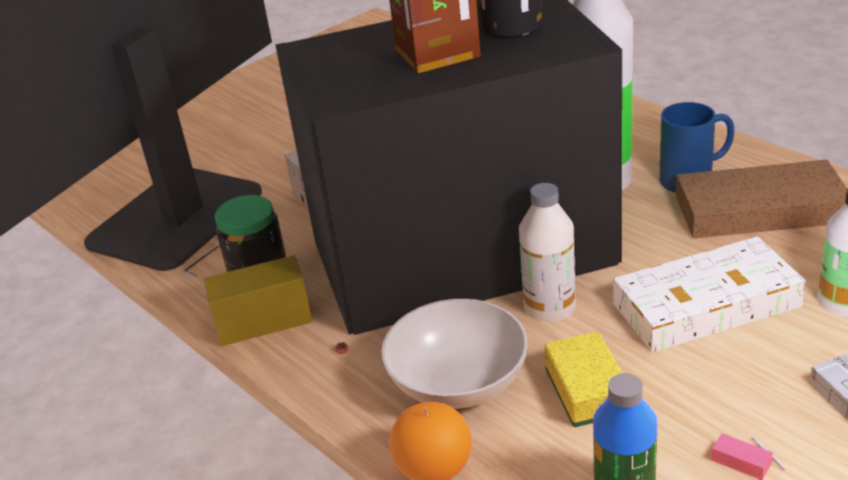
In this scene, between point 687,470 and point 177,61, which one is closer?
point 687,470

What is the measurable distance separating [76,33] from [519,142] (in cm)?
54.9

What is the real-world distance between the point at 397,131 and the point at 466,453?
340 millimetres

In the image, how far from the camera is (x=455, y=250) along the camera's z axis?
3.965 ft

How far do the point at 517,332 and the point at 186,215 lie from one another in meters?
0.551

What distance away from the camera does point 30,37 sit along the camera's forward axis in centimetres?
119.8

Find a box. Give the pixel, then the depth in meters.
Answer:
[760,198], 1.312 meters

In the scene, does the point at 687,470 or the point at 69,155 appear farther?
the point at 69,155

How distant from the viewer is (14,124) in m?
1.203

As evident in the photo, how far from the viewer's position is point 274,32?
397.0cm

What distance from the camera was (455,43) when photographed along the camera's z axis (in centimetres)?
113.3

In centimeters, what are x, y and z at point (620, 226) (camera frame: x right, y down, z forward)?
(23.6, -1.6, 126.3)

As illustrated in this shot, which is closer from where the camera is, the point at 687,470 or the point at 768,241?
the point at 687,470

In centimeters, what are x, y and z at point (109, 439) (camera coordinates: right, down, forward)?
(-67.7, 42.9, 226.0)

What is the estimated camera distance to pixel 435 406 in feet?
3.345

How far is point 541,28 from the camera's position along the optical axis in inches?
47.11

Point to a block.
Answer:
(258,300)

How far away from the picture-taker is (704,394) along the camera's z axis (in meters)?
1.095

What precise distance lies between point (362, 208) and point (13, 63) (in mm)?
431
